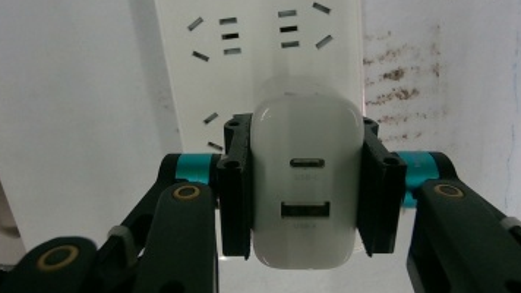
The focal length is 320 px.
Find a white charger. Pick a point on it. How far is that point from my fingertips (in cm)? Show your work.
Where the fingertips would meet: pixel (289, 139), depth ≈ 11.2 cm
White charger: pixel (306, 129), depth ≈ 8.5 cm
Ahead = object depth - fingertip depth = 8.5 - 11.2 = -2.7 cm
Right of the fingertips ≈ 0.2 cm
Down from the fingertips ≈ -0.4 cm
Straight-line distance = sqrt(ahead^2 + right^2 + down^2) = sqrt((-2.7)^2 + 0.2^2 + (-0.4)^2) = 2.7 cm
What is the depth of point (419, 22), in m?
0.156
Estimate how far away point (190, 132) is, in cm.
15.0
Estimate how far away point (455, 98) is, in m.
0.165
